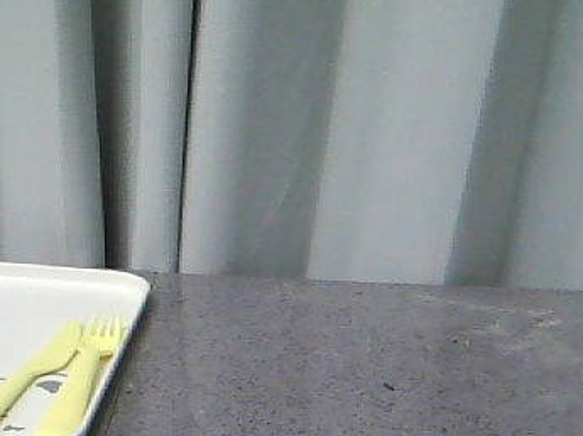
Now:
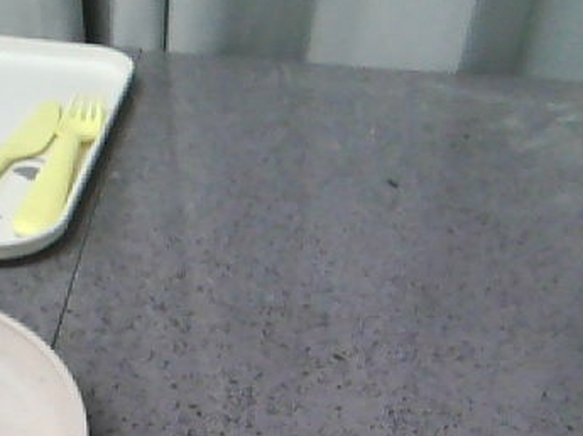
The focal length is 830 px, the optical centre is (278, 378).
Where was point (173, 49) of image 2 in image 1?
[185, 271]
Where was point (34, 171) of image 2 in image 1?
[57, 385]
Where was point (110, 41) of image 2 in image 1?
[127, 266]
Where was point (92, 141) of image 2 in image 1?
[110, 355]
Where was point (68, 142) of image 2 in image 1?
[88, 357]
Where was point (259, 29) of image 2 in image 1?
[262, 252]
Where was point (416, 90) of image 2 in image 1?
[407, 301]
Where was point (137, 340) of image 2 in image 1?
out of view
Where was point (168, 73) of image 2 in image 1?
[180, 292]
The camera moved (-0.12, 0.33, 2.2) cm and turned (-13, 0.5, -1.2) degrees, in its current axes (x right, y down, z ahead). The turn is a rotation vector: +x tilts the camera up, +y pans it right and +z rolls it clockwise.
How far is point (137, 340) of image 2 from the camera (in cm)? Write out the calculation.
Match in image 1: out of view, so can't triangulate
Depth ≈ 36.5 cm
